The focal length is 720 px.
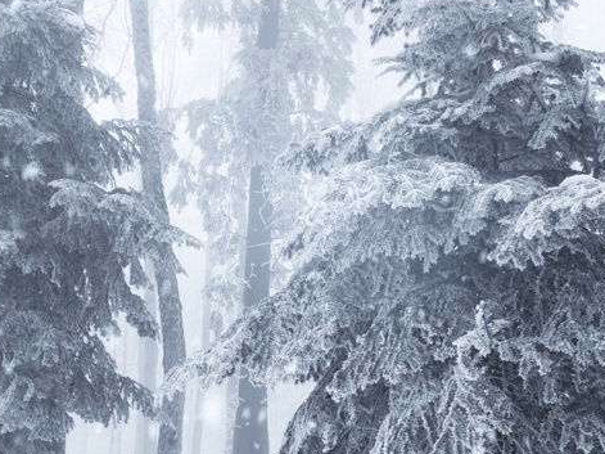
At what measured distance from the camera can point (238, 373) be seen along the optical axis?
4623 millimetres

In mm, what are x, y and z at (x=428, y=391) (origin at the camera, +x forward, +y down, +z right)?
(3682, 847, 638)

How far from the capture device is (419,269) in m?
4.48

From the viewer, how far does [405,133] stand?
4604 millimetres

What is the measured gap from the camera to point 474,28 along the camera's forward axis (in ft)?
15.7

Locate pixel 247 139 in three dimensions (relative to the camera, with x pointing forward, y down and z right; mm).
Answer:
(12992, -1512, -1008)

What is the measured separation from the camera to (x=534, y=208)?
11.3 feet

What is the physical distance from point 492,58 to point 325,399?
7.89 ft

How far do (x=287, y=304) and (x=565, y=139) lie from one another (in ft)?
6.50

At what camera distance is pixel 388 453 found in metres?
3.56

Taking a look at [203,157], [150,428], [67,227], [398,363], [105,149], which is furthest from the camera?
[150,428]

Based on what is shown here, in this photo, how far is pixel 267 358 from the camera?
444 centimetres

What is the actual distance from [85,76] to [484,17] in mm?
4273

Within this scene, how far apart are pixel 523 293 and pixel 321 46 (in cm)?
996

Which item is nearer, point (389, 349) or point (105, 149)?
point (389, 349)

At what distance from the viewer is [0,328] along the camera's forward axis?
5969 mm

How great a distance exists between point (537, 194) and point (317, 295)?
53.9 inches

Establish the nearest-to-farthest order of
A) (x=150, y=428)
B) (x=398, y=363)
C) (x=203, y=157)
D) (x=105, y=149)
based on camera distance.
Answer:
(x=398, y=363) < (x=105, y=149) < (x=203, y=157) < (x=150, y=428)

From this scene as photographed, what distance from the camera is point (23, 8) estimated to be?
22.6 ft

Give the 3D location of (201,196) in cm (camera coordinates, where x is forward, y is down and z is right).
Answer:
(1430, -58, -203)

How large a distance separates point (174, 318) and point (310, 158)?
498 centimetres

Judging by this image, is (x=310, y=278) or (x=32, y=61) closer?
(x=310, y=278)

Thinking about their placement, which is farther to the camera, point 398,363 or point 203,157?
point 203,157
